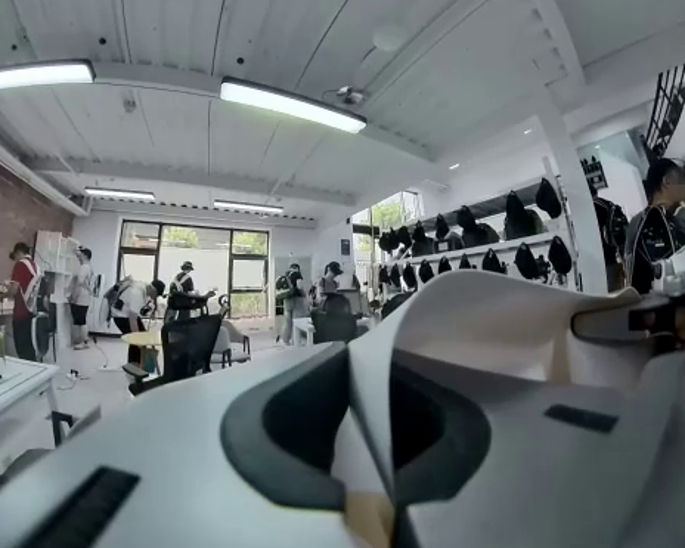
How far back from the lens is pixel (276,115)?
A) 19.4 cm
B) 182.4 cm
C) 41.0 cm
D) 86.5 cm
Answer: B)
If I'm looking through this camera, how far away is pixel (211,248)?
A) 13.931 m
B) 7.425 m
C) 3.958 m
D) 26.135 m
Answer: C)
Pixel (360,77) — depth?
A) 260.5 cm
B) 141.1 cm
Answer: B)
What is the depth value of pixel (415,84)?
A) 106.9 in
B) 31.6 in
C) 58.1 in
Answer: C)
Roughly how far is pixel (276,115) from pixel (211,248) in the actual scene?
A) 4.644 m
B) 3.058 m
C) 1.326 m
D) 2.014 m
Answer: B)
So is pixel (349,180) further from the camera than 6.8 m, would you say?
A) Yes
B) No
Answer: B)
